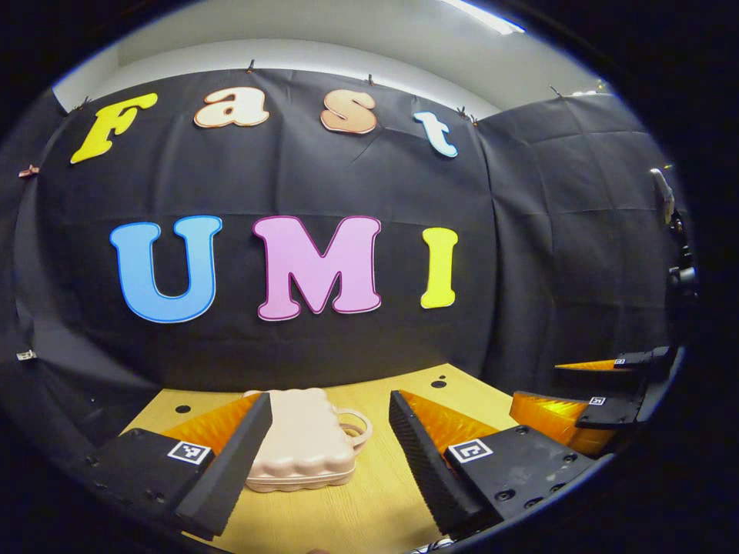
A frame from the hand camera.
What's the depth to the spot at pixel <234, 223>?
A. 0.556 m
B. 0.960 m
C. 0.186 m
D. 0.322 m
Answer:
A
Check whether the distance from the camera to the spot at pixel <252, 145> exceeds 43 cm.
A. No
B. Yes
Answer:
B
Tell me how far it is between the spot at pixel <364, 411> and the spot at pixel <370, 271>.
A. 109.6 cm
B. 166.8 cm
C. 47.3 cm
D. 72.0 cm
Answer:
C
